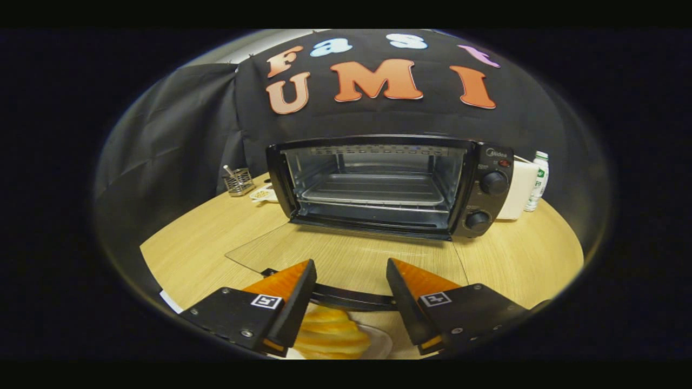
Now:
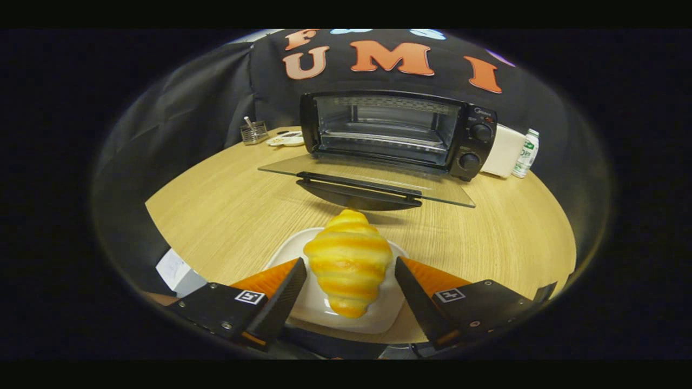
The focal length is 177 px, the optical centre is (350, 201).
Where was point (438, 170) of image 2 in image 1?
[439, 236]
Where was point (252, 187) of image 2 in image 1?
[229, 255]
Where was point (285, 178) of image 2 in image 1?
[262, 248]
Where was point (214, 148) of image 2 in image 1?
[207, 191]
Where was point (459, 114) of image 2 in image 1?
[465, 160]
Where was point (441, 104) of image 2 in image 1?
[440, 147]
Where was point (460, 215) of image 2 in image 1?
hidden
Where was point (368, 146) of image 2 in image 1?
[354, 210]
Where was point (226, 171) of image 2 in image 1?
[208, 228]
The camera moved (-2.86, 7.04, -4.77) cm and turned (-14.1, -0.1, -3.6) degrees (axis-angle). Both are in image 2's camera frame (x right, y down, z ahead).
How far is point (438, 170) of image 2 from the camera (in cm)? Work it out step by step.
Same point in image 1: (439, 236)
Lens distortion: too large to triangulate
Depth by eye ≈ 28.5 cm
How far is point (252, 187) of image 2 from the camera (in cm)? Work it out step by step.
Same point in image 1: (229, 255)
Lens distortion: too large to triangulate
Depth by eye ≈ 33.1 cm
